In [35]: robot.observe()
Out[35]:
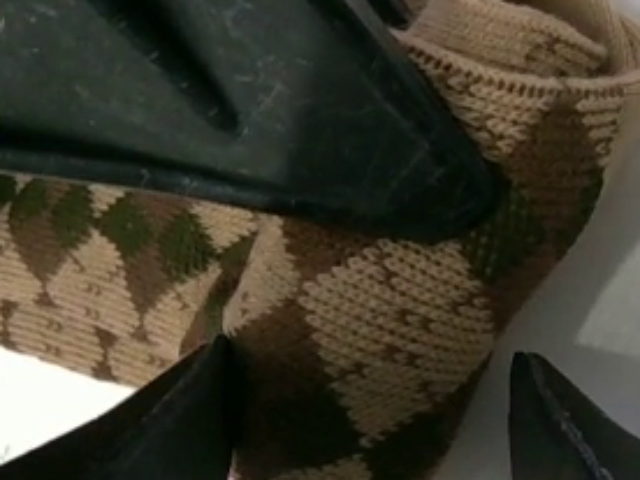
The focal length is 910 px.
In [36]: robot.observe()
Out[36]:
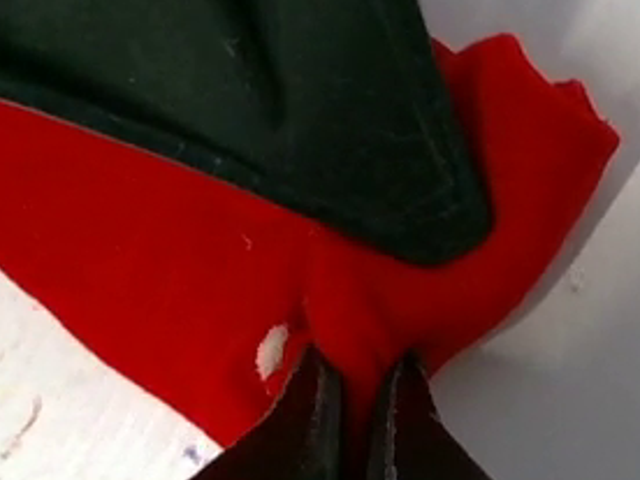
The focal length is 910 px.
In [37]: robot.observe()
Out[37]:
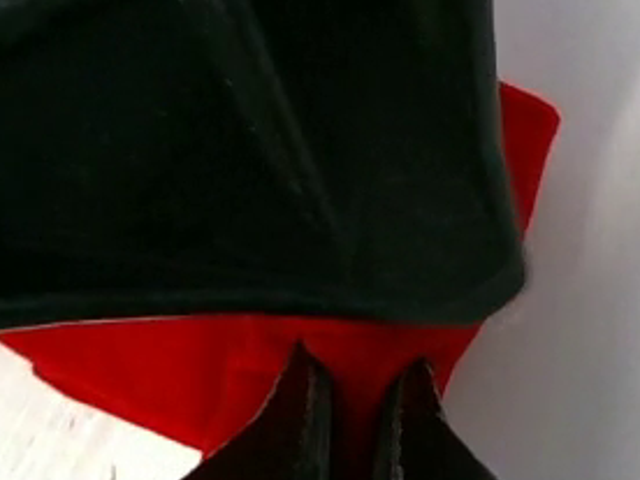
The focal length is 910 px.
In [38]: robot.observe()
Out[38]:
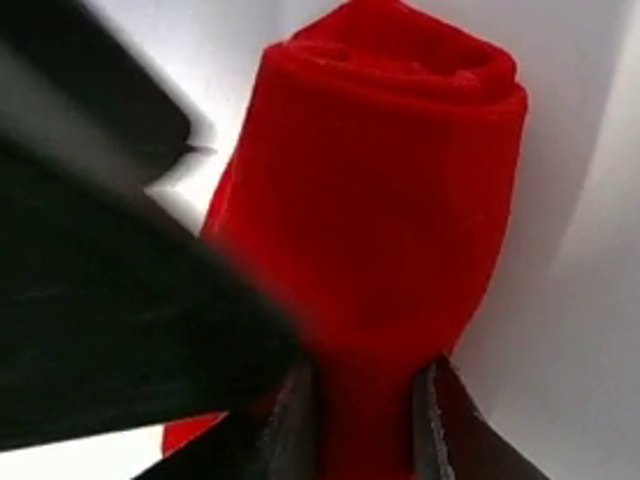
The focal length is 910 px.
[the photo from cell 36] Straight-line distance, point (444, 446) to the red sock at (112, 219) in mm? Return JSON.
{"answer_mm": 94}
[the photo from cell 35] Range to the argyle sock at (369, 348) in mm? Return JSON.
{"answer_mm": 132}
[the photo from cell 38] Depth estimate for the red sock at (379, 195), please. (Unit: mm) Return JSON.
{"answer_mm": 125}
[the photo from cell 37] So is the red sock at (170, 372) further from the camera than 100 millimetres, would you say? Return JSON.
{"answer": true}
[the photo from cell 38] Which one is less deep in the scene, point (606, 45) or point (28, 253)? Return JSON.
{"answer": "point (28, 253)"}
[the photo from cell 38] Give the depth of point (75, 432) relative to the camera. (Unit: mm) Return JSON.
{"answer_mm": 101}
